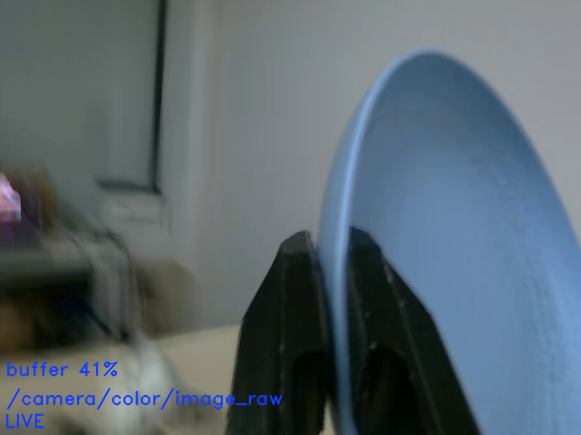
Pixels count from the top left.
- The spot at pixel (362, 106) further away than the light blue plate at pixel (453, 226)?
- No.
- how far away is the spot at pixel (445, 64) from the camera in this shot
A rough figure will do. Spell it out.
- Five inches.
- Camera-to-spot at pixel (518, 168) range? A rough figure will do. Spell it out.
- Seven inches.
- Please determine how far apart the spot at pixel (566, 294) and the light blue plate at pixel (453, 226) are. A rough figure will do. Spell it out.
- Three inches.
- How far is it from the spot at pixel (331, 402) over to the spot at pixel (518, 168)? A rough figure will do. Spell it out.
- Seven inches.
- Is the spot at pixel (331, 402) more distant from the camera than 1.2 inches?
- Yes.
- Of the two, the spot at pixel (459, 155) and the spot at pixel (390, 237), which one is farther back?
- The spot at pixel (459, 155).
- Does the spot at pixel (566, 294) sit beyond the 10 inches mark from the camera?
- No.
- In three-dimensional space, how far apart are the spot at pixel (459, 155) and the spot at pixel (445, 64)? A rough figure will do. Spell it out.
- Two inches.
